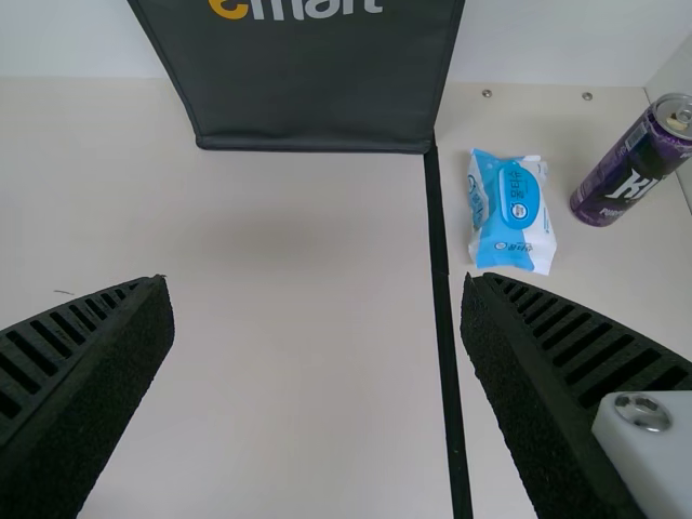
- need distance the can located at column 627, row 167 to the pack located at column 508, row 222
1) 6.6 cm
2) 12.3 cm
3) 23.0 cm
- 2) 12.3 cm
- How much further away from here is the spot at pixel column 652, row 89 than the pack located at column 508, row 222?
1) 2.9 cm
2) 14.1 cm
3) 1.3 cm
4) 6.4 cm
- 2) 14.1 cm
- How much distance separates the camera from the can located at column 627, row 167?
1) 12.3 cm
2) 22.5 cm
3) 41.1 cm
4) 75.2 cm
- 3) 41.1 cm
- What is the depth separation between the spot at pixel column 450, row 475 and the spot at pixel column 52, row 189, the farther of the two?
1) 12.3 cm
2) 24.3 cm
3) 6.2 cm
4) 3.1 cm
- 1) 12.3 cm
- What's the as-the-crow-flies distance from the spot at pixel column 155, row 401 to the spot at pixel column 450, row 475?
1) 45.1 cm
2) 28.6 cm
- 2) 28.6 cm
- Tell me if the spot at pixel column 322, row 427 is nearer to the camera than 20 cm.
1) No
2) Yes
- 1) No
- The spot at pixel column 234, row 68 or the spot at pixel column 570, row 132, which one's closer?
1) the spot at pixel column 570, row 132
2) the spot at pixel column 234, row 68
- 2) the spot at pixel column 234, row 68
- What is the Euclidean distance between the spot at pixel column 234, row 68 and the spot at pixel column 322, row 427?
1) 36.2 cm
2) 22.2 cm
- 1) 36.2 cm
